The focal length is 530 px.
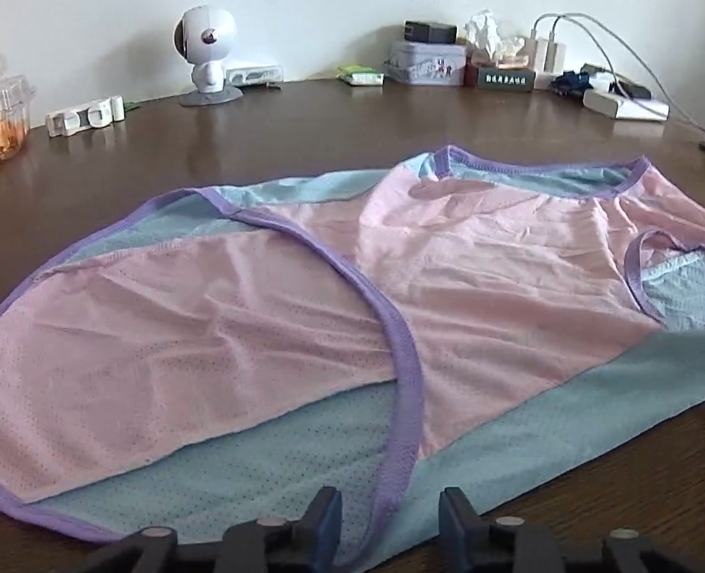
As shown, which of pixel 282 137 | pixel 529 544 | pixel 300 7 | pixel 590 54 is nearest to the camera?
pixel 529 544

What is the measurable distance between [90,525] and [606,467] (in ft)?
0.658

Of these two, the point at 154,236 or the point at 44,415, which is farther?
the point at 154,236

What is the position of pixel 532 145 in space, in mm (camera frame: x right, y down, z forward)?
(187, -154, 526)

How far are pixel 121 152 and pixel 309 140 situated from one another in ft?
0.641

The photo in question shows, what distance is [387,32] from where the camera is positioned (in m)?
0.774

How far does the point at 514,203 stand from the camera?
1.214 feet

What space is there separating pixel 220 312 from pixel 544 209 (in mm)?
245

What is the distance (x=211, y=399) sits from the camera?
0.697 feet

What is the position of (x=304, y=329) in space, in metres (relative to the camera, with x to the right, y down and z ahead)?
(-0.022, 0.020, 0.247)

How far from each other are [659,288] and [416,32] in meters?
0.604

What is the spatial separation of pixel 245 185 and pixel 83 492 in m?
0.284

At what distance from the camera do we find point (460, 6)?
779 millimetres

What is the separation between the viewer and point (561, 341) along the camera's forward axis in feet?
0.809

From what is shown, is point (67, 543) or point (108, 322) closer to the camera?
point (67, 543)

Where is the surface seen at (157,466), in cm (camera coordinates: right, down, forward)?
(-7.6, 6.6, 18.4)

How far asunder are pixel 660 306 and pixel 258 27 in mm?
675

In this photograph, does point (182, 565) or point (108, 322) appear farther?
point (108, 322)

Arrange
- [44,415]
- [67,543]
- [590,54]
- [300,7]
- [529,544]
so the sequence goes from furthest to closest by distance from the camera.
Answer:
[590,54]
[300,7]
[44,415]
[67,543]
[529,544]

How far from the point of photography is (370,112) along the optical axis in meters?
0.601

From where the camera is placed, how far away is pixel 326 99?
0.653m

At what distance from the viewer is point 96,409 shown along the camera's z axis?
205mm

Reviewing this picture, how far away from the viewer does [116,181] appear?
0.433 meters
